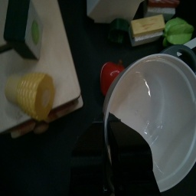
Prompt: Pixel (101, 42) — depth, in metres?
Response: Around 0.238 metres.

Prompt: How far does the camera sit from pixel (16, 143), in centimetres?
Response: Its depth is about 20.9 centimetres.

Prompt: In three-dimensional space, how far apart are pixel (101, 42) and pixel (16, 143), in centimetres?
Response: Around 20.9 centimetres.

